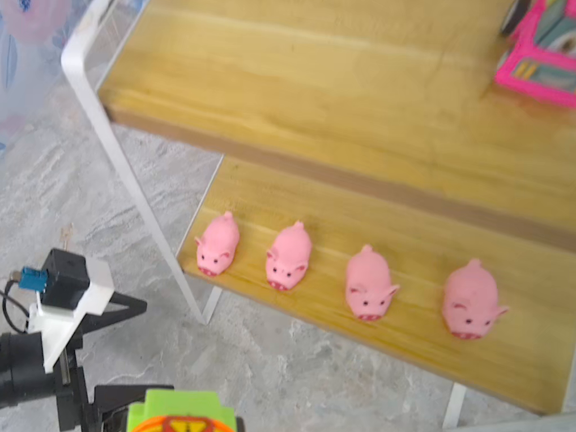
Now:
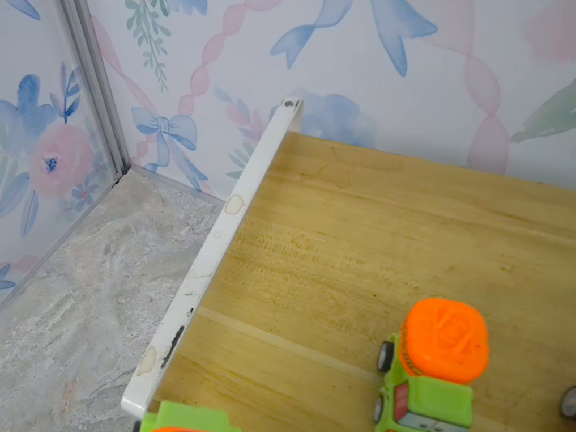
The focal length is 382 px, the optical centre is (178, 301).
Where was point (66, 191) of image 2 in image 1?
[46, 38]
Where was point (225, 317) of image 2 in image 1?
[174, 11]
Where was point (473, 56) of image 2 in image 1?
out of view
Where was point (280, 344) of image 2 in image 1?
[228, 24]
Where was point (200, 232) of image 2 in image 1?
hidden
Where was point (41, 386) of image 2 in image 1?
[39, 233]
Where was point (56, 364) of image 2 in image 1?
[51, 212]
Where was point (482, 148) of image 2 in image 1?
out of view
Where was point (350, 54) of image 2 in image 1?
out of view
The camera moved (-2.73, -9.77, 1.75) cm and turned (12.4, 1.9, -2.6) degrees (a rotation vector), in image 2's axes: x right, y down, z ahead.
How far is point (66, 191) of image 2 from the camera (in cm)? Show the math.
Same point in image 1: (46, 38)
Lens distortion: small, but non-square pixels can throw off triangulation
Estimated depth ≈ 74.1 cm
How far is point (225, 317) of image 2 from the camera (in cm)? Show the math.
Same point in image 1: (174, 11)
Lens distortion: small, but non-square pixels can throw off triangulation
Estimated depth ≈ 19.3 cm
